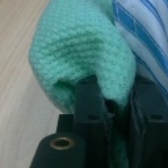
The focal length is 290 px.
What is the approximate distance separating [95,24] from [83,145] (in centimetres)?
4.3

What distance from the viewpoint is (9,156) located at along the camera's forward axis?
0.593 feet

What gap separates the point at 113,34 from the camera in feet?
0.32

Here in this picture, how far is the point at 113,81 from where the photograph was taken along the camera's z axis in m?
0.10

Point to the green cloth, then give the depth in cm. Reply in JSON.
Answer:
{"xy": [78, 50], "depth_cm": 10.0}

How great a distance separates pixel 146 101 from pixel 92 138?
2.2 cm

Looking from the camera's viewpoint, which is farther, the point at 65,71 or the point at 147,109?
the point at 65,71

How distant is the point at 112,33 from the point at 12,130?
0.385 ft

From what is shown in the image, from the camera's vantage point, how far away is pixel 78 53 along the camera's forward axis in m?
0.10

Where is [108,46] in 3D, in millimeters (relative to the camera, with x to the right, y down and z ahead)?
(8, -12, 97)

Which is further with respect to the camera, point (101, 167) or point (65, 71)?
point (65, 71)

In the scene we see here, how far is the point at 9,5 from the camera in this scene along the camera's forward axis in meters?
0.23

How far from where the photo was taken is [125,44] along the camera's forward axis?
0.321ft

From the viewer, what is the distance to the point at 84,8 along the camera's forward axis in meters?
0.10

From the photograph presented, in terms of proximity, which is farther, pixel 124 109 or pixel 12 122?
pixel 12 122

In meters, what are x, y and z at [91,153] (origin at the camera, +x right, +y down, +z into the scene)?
(0.002, 0.020, 0.080)

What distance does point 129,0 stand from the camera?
105 mm
